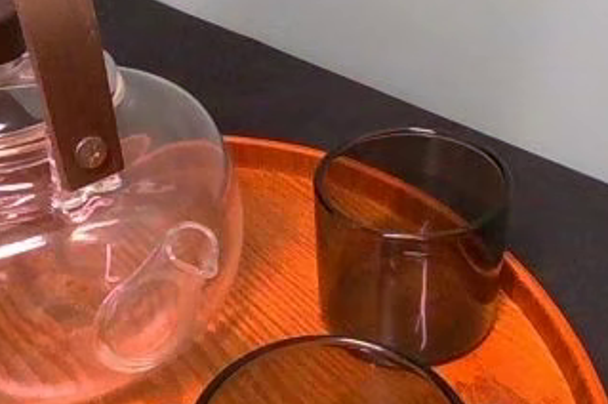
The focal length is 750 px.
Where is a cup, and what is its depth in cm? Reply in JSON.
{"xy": [410, 199], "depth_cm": 28.1}
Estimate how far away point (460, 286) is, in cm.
24.7
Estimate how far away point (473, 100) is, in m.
0.420
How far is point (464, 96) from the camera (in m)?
0.424
